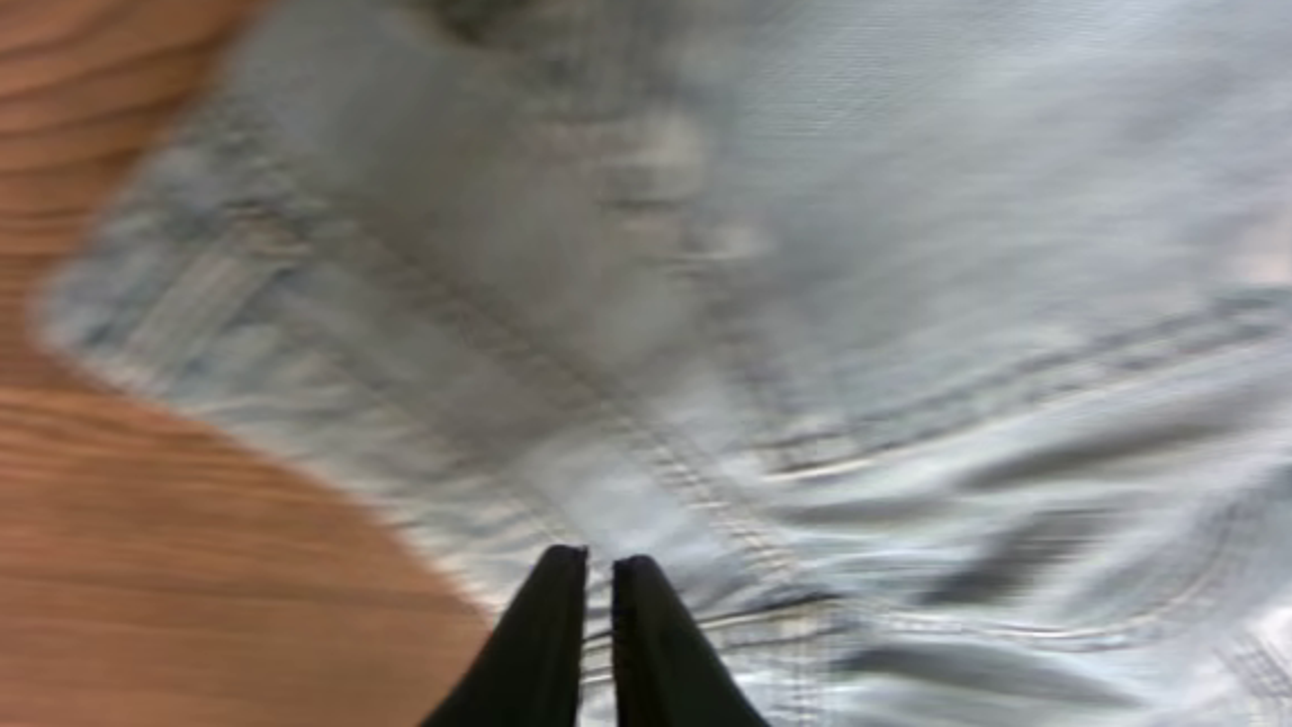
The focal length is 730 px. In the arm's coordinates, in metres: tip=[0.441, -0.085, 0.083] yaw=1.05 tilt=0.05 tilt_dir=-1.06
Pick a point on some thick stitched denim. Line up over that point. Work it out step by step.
Thick stitched denim: at (728, 244)
Going straight down, the gripper lands at: (611, 289)
Error right in the picture ≈ 0.027 m
Error up in the picture ≈ 0.012 m
Picture right, in the arm's axes = (cos(yaw), sin(yaw)) = (cos(1.05), sin(1.05)) = (0.498, 0.867)
Picture up, in the arm's axes = (-sin(yaw), cos(yaw)) = (-0.867, 0.498)
Move = error right * picture right + error up * picture up = 0.027 * (0.498, 0.867) + 0.012 * (-0.867, 0.498) = (0.003, 0.029) m
Target = tip + move = (0.441, -0.085) + (0.003, 0.029) = (0.444, -0.056) m
Length of the move = sqrt(0.003^2 + 0.029^2) = 0.029 m
Lined up before moving (within 0.02 m)? 0.029 >= 0.02, so no
